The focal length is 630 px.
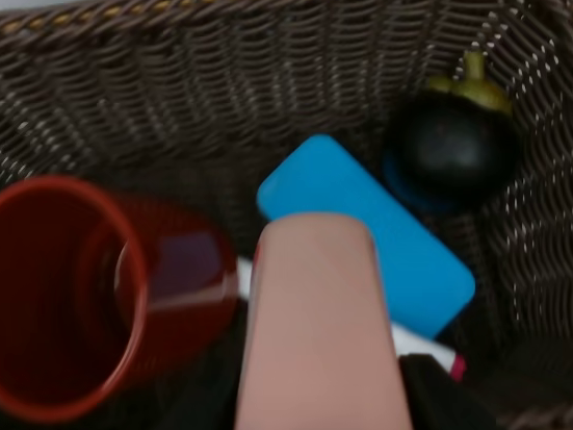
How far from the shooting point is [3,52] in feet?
0.91

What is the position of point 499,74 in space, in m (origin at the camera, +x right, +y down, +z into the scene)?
(0.100, -0.066, 0.299)

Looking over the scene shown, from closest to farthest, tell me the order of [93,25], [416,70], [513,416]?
1. [513,416]
2. [93,25]
3. [416,70]

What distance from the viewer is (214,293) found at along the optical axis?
27.7 centimetres

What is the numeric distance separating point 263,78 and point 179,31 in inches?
1.92

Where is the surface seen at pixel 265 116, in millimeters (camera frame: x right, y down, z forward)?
(-11, -51, 329)

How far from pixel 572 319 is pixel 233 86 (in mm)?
186

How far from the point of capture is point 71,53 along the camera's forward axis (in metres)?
0.28

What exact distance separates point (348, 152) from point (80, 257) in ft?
0.48

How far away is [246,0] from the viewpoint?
26.5 cm

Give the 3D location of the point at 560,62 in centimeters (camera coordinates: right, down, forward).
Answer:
(11.6, -6.4, 26.9)

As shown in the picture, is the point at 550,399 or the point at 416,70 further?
the point at 416,70

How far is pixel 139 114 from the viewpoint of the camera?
12.71 inches

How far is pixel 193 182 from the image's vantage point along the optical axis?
1.112ft

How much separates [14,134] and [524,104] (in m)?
0.25

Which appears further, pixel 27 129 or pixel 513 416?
pixel 27 129

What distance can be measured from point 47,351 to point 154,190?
10.8cm

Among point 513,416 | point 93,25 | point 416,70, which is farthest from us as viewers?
point 416,70

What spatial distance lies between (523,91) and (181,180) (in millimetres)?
176

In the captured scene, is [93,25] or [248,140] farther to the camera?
[248,140]

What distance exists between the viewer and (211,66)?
29.9cm

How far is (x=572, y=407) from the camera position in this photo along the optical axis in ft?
0.71

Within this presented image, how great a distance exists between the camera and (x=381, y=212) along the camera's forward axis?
30.7 cm
